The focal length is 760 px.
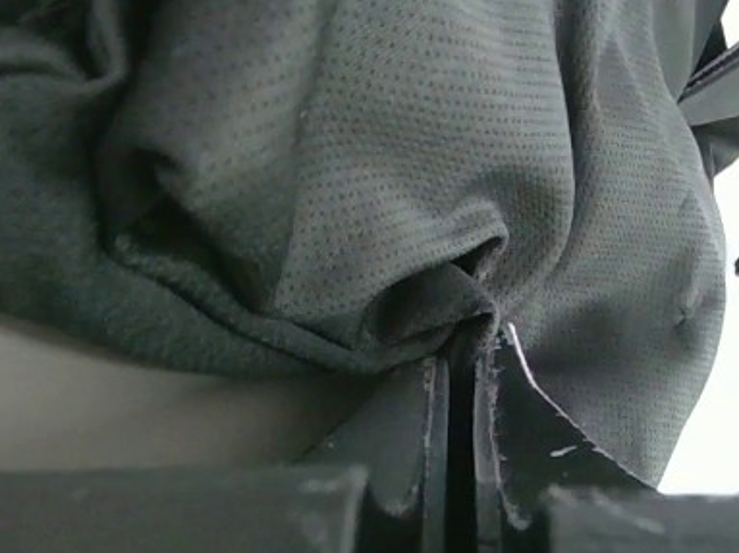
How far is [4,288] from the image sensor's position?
3.23 inches

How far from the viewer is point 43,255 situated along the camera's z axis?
8.3cm

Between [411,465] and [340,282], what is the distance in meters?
0.033

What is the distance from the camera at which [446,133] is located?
0.352ft

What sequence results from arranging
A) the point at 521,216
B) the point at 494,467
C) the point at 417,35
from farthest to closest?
1. the point at 521,216
2. the point at 417,35
3. the point at 494,467

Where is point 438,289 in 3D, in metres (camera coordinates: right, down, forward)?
(0.011, 0.002, 0.119)

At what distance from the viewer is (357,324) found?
4.51 inches

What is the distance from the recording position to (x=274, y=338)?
106 millimetres

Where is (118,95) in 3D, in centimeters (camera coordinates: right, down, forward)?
(-2.7, -2.0, 8.6)

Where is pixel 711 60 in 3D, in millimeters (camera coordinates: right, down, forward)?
(107, -68, 222)

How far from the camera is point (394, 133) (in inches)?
4.06

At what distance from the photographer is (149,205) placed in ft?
0.292

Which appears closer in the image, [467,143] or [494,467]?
[494,467]

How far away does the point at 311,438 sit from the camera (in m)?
0.125

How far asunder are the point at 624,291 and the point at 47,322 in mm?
114

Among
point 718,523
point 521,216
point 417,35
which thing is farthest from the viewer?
point 521,216

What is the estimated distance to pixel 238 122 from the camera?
0.280ft

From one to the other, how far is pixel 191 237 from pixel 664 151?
0.108 m

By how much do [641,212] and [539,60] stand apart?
0.051 meters

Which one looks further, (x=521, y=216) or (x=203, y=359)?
(x=521, y=216)

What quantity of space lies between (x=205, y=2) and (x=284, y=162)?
0.067 ft

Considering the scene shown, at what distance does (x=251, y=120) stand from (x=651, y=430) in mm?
114

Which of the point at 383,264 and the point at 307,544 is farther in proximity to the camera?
the point at 383,264
